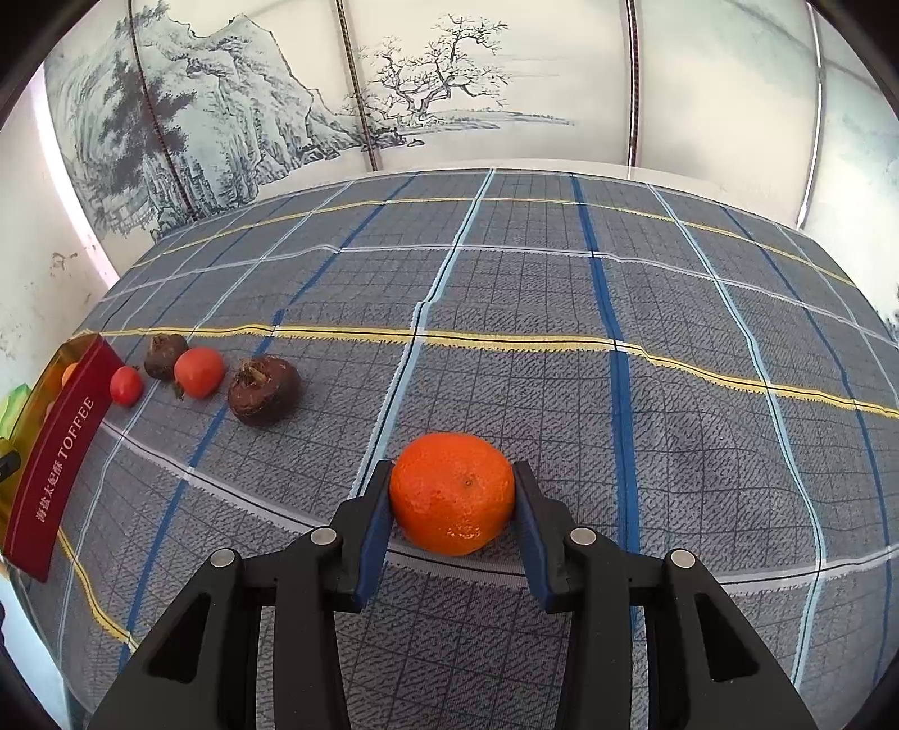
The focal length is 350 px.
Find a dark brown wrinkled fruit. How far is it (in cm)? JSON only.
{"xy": [267, 386], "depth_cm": 14.9}
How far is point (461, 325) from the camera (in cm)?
19.0
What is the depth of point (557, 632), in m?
0.088
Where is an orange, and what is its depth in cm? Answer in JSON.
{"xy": [450, 482], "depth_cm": 9.8}
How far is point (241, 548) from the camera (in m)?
0.117
